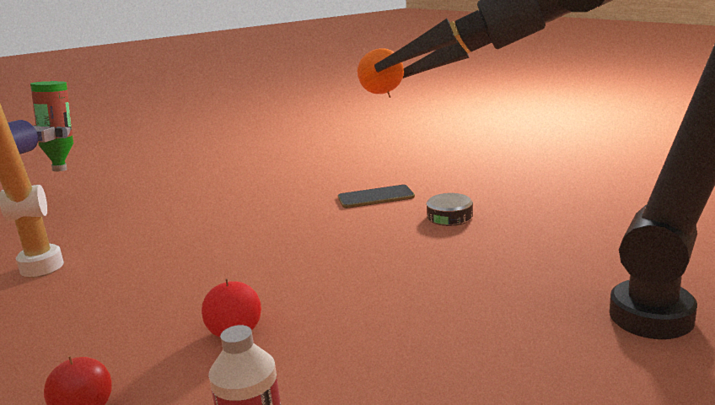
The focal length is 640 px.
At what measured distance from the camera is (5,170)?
3.291ft

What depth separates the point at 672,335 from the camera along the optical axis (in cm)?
77.4

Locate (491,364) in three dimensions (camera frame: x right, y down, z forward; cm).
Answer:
(15.9, 19.3, 76.0)

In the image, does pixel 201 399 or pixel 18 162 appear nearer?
pixel 201 399

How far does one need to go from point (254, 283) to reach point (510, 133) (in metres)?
0.942

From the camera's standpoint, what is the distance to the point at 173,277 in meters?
1.045

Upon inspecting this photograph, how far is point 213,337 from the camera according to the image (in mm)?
865

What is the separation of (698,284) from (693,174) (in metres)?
0.258

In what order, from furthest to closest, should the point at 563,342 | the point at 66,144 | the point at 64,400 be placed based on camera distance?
the point at 66,144 > the point at 563,342 > the point at 64,400

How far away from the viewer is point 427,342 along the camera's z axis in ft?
2.673

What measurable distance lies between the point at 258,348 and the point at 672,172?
0.499 meters

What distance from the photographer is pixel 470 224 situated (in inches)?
45.43

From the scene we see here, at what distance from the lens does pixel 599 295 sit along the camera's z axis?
888mm

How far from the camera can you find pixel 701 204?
0.729 meters

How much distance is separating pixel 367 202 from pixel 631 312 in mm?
600

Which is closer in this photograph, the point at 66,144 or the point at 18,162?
the point at 18,162

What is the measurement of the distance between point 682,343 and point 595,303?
12.5cm

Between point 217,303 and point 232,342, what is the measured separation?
0.734 feet

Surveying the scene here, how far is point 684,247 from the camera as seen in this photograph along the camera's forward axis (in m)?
0.730

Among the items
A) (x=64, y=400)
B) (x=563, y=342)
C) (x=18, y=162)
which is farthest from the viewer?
(x=18, y=162)

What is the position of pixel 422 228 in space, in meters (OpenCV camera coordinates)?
(0.118, 0.046, 1.152)

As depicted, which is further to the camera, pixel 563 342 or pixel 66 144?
pixel 66 144

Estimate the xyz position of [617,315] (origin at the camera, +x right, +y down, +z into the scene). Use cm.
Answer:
(32.9, 14.3, 80.7)
